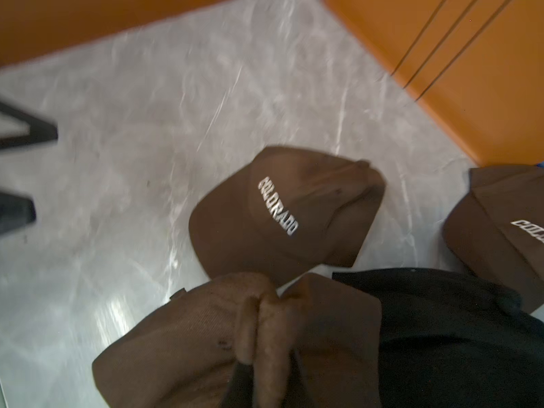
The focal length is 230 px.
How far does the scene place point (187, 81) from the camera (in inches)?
15.38

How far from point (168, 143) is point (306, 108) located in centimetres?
23.9

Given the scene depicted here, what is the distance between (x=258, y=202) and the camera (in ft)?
0.915

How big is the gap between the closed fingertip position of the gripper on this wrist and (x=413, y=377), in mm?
189

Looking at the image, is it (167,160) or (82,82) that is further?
(82,82)

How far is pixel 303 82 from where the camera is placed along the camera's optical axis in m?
0.425

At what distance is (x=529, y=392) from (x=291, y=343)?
0.715 ft

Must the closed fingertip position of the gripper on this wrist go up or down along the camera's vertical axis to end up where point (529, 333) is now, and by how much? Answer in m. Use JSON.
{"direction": "down", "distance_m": 0.049}

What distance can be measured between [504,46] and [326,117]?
262 mm

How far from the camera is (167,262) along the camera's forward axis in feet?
0.966

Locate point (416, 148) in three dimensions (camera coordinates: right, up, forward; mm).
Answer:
(256, 93, 409)

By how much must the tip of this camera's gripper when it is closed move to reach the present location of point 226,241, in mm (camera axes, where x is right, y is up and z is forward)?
(-55, 6, 183)

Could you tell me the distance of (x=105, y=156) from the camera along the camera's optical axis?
0.327 m

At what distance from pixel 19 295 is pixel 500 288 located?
514 mm

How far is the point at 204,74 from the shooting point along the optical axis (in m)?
0.401

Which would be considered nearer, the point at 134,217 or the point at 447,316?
the point at 447,316

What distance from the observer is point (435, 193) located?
383 millimetres

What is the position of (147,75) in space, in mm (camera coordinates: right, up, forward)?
(-213, 204, 384)

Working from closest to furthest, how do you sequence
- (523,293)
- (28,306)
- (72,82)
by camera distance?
(28,306) < (523,293) < (72,82)

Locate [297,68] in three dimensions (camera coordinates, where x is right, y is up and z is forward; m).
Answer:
(0.048, 0.242, 0.435)

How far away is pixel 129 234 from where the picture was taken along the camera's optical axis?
11.75 inches

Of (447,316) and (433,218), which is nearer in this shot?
(447,316)

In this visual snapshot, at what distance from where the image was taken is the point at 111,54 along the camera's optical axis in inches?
15.26

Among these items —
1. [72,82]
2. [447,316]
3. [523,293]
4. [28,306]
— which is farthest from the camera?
[72,82]

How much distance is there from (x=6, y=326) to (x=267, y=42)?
54.9 cm

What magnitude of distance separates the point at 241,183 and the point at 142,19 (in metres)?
0.388

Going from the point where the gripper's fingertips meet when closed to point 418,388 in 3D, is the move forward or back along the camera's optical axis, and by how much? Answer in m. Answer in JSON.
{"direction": "forward", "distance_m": 0.104}
